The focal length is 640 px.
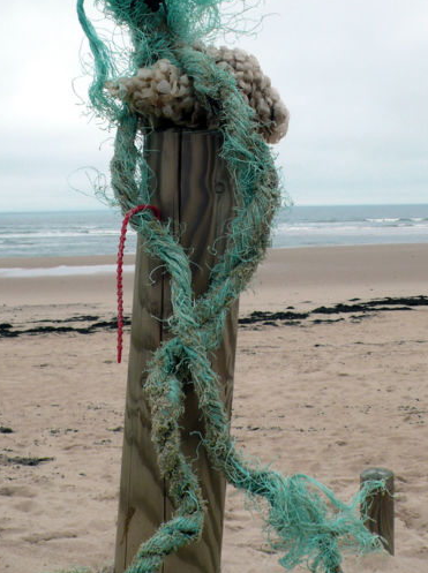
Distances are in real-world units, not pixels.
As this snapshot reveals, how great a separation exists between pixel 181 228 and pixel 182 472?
0.74 meters

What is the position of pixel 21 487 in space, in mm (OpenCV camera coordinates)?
(-1317, 1370, 4513)

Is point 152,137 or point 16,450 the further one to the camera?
point 16,450

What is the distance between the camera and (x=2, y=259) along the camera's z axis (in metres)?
25.1

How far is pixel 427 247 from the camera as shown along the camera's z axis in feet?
86.7

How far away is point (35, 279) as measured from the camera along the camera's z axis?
60.1 feet

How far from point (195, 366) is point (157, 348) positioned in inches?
7.4

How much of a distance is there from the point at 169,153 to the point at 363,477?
2131 mm

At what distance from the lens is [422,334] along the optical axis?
927 centimetres

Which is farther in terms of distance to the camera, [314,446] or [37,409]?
[37,409]

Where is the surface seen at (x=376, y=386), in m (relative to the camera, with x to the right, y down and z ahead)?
(1.71, 1.05, 6.79)

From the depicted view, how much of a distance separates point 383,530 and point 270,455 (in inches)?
67.6

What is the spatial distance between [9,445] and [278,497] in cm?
397

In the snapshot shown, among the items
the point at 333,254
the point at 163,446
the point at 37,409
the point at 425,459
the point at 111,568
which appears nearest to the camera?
the point at 163,446

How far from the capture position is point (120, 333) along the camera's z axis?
2149 mm

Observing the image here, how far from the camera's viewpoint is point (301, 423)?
18.8 ft

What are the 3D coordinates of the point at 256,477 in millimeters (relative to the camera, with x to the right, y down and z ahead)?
(131, 584, 1996)

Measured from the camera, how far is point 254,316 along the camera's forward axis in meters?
11.2

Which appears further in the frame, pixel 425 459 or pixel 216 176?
pixel 425 459

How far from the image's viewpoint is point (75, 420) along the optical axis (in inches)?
238

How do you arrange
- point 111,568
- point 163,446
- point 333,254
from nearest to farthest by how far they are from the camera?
point 163,446
point 111,568
point 333,254

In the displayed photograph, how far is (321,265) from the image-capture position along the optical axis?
20.6 metres

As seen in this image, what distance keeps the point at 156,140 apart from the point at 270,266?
1847cm
